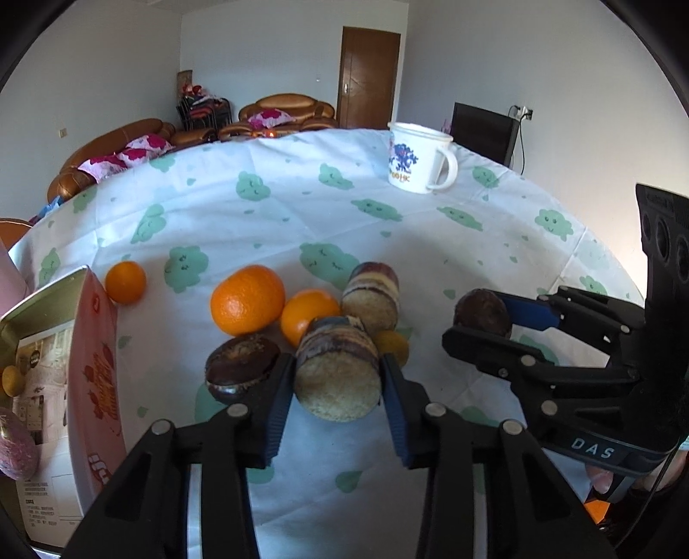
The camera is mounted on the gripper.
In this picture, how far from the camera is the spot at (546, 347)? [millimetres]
Somewhere near 165 millimetres.
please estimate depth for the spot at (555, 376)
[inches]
Estimated at 2.9 inches.
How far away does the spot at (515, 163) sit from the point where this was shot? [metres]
About 1.132 metres.
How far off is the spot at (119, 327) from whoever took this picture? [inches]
Looks like 6.0 inches.
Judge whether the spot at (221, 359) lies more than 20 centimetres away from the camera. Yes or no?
No.
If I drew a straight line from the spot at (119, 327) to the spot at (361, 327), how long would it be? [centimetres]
18.5 centimetres
